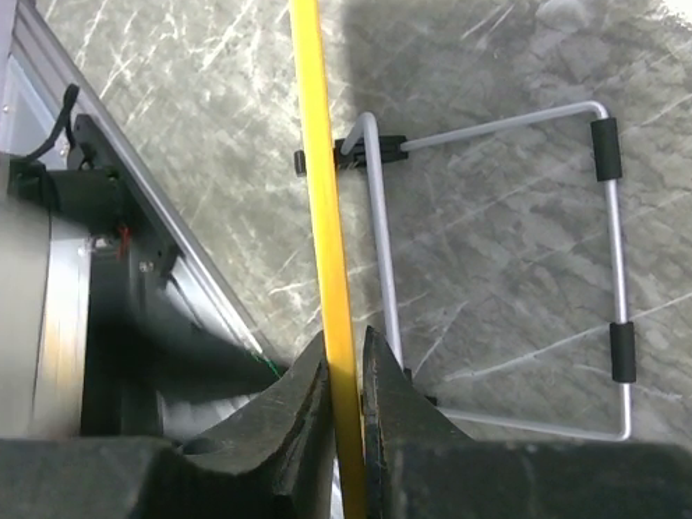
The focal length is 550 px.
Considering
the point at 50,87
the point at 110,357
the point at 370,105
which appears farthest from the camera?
the point at 50,87

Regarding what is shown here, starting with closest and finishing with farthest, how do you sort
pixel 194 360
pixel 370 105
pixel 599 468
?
pixel 599 468
pixel 194 360
pixel 370 105

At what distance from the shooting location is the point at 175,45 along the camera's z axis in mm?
446

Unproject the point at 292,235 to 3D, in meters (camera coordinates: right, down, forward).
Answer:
(-0.037, -0.017, 0.380)

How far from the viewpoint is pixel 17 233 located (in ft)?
0.34

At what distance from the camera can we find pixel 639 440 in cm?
24.1

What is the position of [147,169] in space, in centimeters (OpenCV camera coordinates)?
(-17.8, -8.1, 50.3)

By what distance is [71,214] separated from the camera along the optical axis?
18.90 inches

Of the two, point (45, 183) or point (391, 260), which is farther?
point (45, 183)

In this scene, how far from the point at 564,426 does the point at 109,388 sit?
208 millimetres

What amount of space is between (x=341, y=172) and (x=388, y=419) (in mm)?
269

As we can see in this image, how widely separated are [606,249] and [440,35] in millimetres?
137

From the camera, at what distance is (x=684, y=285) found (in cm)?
22.0

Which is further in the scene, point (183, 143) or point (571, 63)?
point (183, 143)

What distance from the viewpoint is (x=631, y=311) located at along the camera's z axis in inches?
9.29

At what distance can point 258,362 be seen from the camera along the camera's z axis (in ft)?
0.71

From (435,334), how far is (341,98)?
0.15 meters

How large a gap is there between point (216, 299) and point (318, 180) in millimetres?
355

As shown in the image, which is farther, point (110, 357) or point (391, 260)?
point (391, 260)

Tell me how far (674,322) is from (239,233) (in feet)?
0.98

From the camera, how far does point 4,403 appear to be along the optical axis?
0.10 meters

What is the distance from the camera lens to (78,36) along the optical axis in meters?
0.56

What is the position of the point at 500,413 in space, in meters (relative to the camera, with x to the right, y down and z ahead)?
(0.082, 0.082, 0.287)
